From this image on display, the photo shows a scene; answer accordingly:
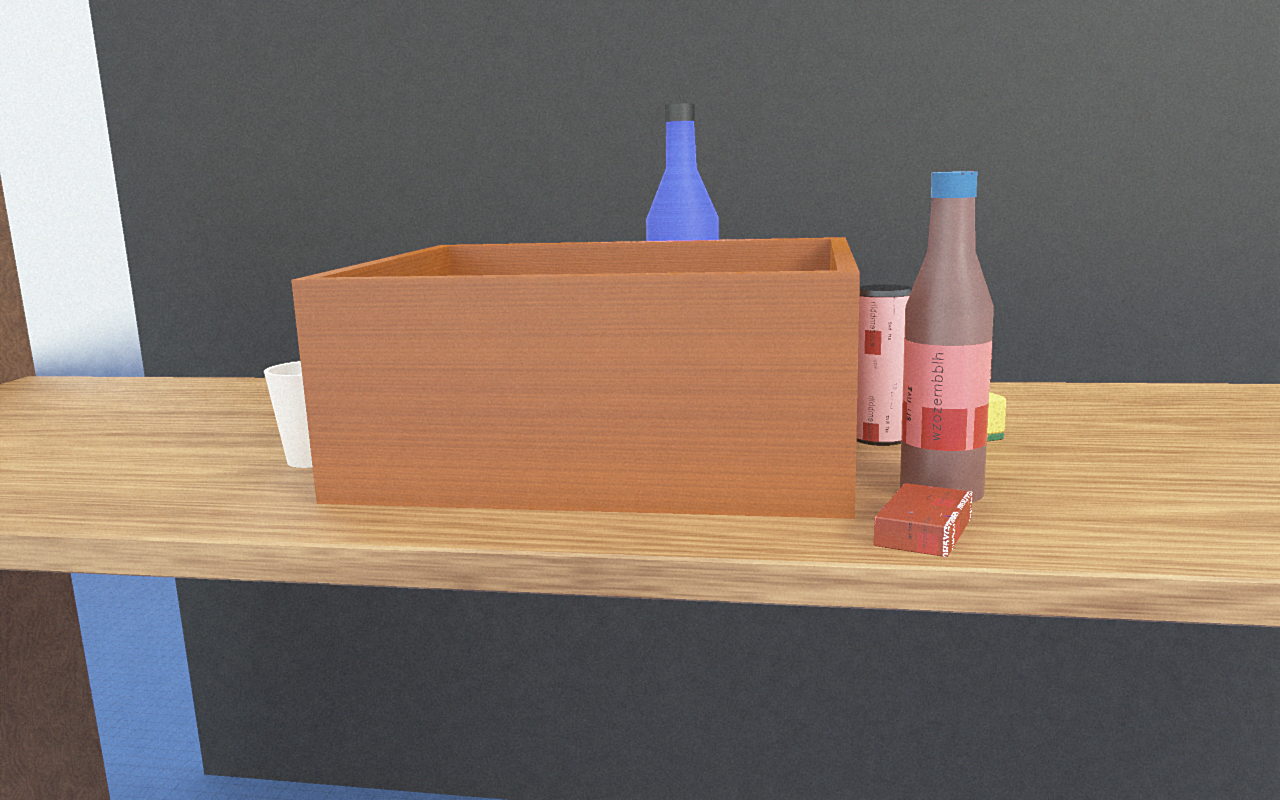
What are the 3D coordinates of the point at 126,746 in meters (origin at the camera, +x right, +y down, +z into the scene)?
(-0.928, 0.626, 1.798)

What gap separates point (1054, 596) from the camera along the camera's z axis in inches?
23.38

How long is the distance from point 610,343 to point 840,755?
3.400 ft

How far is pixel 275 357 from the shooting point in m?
1.498

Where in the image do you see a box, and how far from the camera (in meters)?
(923, 519), 0.626 meters

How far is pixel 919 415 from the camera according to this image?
70.5 cm

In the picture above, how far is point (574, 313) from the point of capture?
68.7 cm

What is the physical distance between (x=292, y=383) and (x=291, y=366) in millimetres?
58

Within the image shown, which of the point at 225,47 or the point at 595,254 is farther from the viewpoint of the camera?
the point at 225,47

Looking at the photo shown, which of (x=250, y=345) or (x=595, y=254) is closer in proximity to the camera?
(x=595, y=254)

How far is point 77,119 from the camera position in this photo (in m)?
4.795

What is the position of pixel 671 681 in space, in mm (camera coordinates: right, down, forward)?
(48, 427, 1510)

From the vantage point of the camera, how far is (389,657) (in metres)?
1.587

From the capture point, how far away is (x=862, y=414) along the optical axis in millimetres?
857

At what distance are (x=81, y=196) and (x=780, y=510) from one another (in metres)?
5.187

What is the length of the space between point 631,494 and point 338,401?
8.93 inches

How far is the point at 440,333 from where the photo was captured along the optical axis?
27.83 inches

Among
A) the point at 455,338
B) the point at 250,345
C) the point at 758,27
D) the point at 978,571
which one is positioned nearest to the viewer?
the point at 978,571
